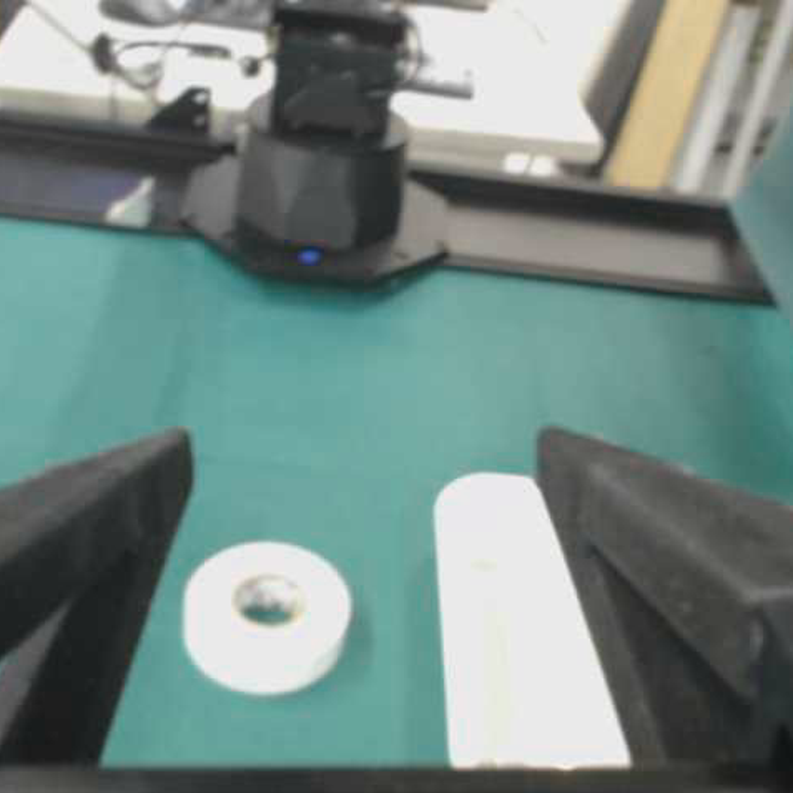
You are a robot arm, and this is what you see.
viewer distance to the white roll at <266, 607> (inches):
20.0
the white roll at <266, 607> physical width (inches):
2.9
